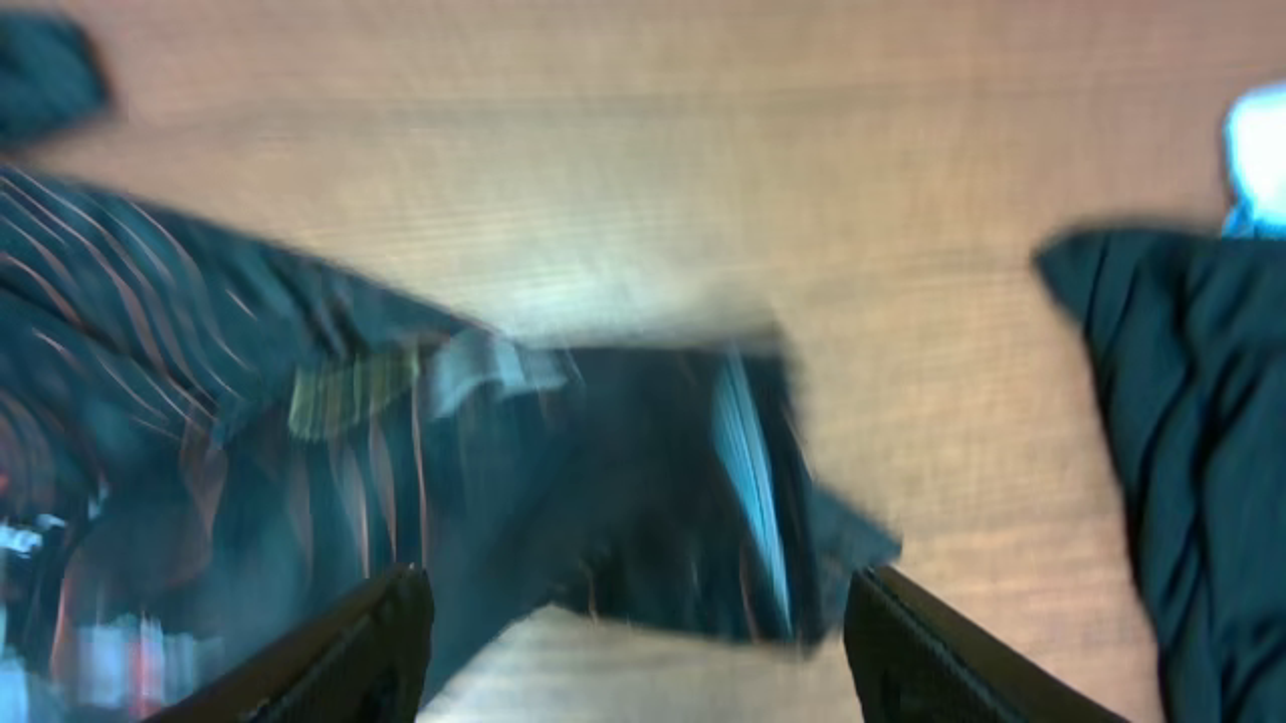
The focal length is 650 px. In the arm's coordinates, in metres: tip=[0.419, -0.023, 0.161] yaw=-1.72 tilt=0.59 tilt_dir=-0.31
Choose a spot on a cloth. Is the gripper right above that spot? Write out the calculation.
Cloth: at (1172, 298)
Going straight down, the gripper lands at: (594, 511)
Gap right in the image: about 0.242 m
Gap up in the image: about 0.088 m
Image right, in the arm's axes = (cos(yaw), sin(yaw)) = (cos(-1.72), sin(-1.72)) = (-0.149, -0.989)
Image up, in the arm's axes = (-sin(yaw), cos(yaw)) = (0.989, -0.149)
Move = gap right * image right + gap up * image up = 0.242 * (-0.149, -0.989) + 0.088 * (0.989, -0.149) = (0.051, -0.252) m
Goal = tip + move = (0.419, -0.023) + (0.051, -0.252) = (0.470, -0.275) m
Distance to move = sqrt(0.051^2 + (-0.252)^2) = 0.257 m
Lined up (within 0.02 m)? 0.257 >= 0.02, so no
